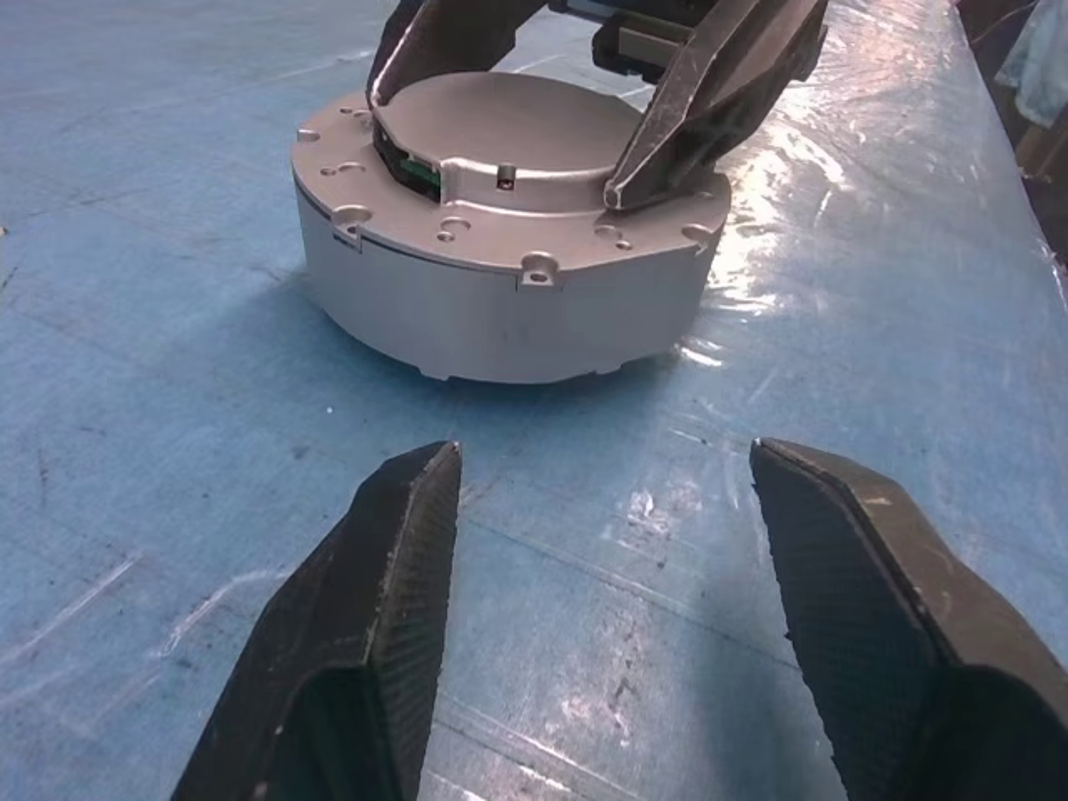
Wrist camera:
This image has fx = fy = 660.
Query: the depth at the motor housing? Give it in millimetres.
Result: Close to 109 mm.
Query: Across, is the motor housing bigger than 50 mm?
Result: yes
